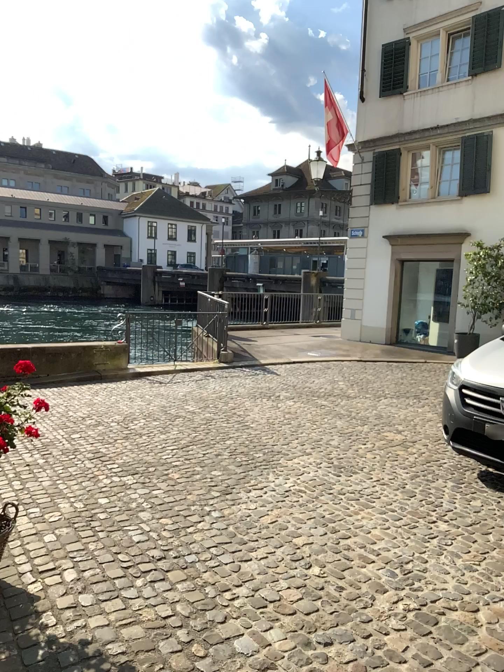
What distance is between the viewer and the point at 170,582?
2764 mm

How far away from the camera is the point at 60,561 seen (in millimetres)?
2975

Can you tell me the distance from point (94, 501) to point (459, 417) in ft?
9.51

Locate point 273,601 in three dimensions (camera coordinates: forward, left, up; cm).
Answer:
(262, -9, -125)

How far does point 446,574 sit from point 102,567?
1.78 meters

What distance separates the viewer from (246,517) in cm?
358

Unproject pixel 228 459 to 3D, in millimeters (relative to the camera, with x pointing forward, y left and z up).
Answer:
(4754, 209, -1062)

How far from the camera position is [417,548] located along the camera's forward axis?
3.17m

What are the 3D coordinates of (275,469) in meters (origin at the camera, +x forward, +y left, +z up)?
(4.48, -0.18, -1.08)

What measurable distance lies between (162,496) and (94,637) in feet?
5.33

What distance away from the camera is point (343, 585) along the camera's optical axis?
2.76m

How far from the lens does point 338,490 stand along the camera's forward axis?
4039mm

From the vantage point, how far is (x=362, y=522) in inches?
138

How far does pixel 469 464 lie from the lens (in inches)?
183

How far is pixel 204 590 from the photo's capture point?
8.85ft
